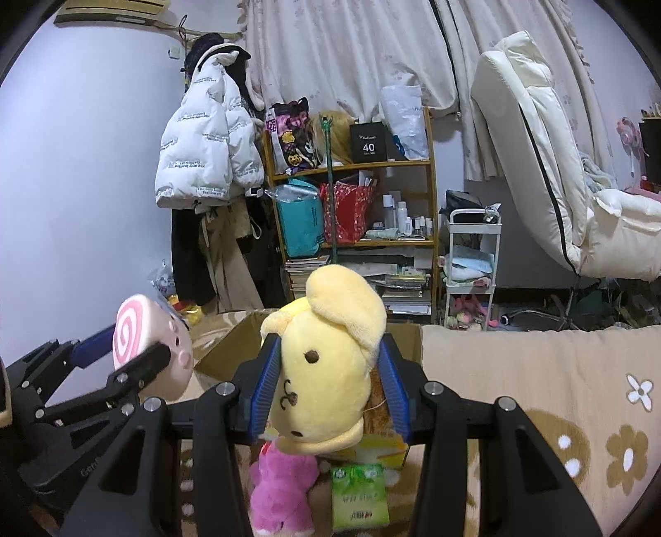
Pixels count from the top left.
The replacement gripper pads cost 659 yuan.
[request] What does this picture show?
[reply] A black two-jawed gripper is in front of a yellow plush toy in a cluttered room with a wooden shelf, a hanging white puffer jacket, a cream chair and a flower-patterned cover.
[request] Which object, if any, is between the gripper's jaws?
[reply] A yellow plush toy with floppy ears is between the jaws.
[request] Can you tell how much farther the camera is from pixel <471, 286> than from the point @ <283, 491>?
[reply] Roughly 64.8 cm.
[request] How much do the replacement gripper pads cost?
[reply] They cost 659 yuan.
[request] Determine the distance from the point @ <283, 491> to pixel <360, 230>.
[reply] Roughly 97.9 cm.
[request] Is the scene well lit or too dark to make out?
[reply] It is well lit, and the objects are easy to make out.
